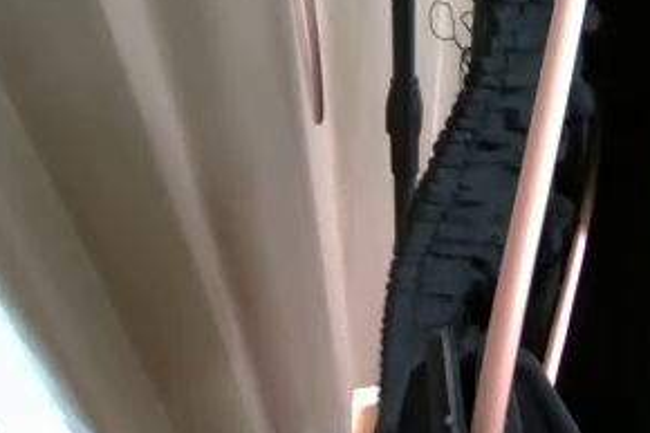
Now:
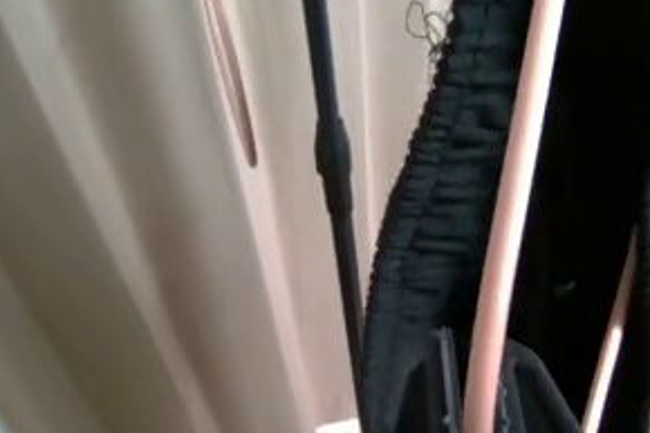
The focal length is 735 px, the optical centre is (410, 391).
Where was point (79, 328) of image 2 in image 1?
[131, 268]
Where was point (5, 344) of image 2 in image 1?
[59, 278]
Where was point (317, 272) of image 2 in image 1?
[370, 232]
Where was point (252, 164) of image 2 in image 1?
[317, 121]
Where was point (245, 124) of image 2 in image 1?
[314, 75]
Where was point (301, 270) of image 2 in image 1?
[354, 229]
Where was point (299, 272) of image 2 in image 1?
[352, 231]
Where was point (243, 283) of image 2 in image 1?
[296, 238]
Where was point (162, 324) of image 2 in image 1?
[213, 271]
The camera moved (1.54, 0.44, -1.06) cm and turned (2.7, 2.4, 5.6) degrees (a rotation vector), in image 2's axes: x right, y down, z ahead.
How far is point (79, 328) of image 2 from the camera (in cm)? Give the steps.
Same point in image 1: (131, 268)
Lens distortion: small
Corrected for the turn = (131, 268) rotated by (-2.7, -2.4, -5.6) degrees = (88, 331)
Disparity in x = 88 − 79 = 9 px, too small to triangulate
Depth by eye ≈ 77.6 cm
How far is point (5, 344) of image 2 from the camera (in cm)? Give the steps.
Same point in image 1: (59, 278)
Lens distortion: small
Corrected for the turn = (59, 278) rotated by (-2.7, -2.4, -5.6) degrees = (14, 348)
Disparity in x = 14 − 5 = 9 px, too small to triangulate
Depth by eye ≈ 69.6 cm
